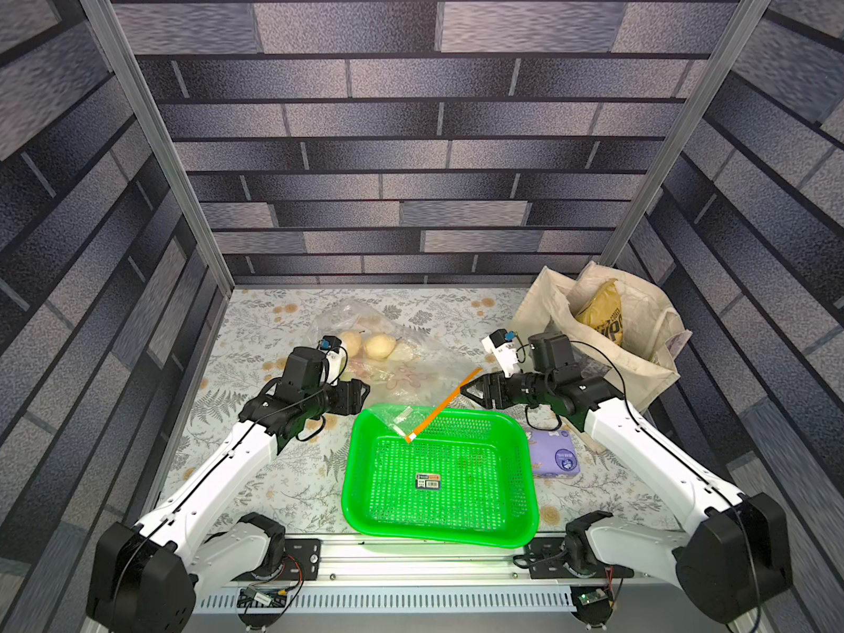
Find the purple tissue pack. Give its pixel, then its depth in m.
(554, 452), 0.828 m
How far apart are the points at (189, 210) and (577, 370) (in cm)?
100.7
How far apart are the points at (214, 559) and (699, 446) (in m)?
0.972
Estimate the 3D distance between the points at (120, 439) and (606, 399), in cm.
90.9
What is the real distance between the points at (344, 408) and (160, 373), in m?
0.511
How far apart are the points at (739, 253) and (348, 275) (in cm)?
96.1
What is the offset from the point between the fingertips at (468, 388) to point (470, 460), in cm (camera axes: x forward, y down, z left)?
7.5, 17.9, -2.0
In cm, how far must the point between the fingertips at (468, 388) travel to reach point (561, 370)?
21.6
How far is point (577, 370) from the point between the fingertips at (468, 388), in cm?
23.0
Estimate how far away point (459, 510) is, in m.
0.816
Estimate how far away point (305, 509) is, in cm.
81.7
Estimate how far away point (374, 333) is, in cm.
111.0
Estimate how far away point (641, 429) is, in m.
0.514
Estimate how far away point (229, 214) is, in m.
1.064
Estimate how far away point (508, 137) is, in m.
0.914
